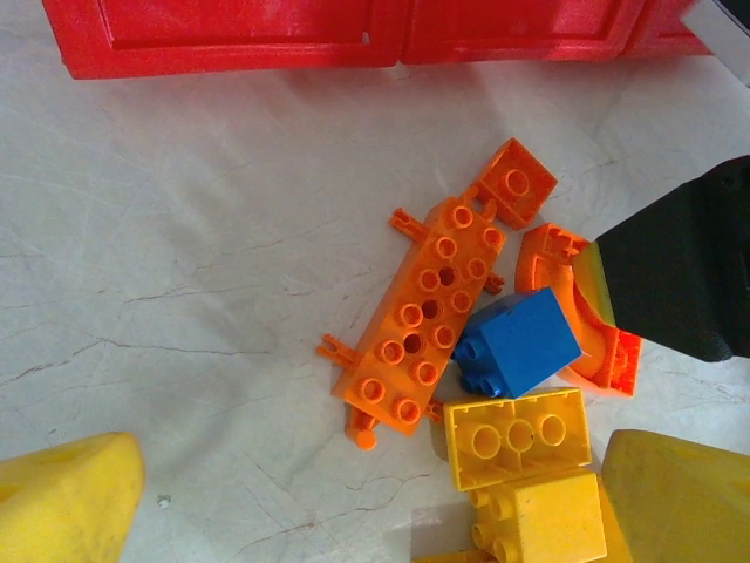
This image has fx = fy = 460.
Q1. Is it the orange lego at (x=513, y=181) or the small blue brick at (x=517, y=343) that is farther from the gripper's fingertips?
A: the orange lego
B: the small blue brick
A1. A

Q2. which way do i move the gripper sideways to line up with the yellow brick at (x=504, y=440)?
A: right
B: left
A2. A

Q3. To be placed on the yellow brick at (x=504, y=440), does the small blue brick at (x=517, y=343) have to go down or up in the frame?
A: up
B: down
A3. B

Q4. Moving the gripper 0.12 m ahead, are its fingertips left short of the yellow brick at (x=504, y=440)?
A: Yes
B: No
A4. B

